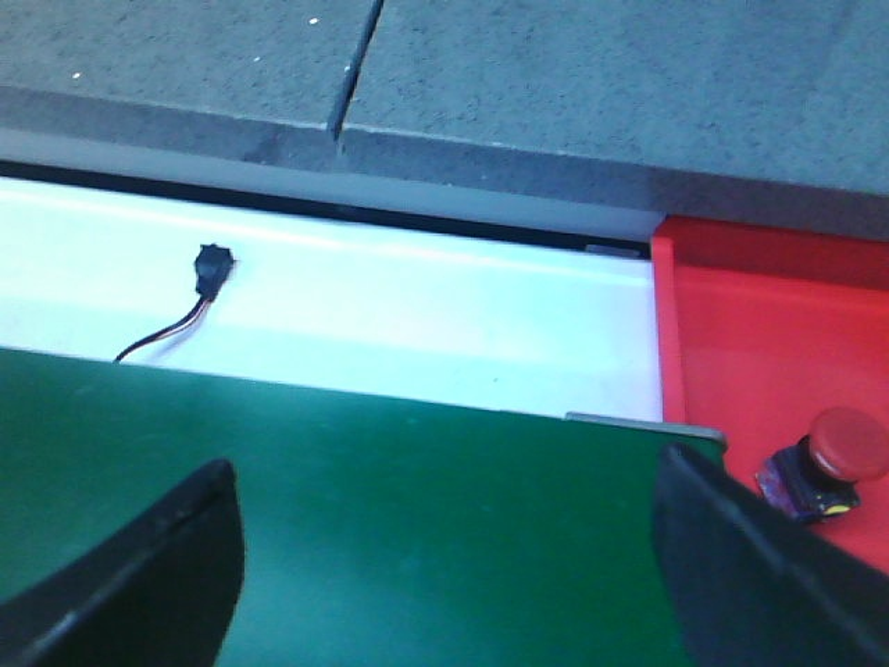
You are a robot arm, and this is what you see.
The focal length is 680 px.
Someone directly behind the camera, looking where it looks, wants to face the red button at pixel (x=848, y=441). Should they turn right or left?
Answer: right
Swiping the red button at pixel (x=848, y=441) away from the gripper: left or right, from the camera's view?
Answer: right
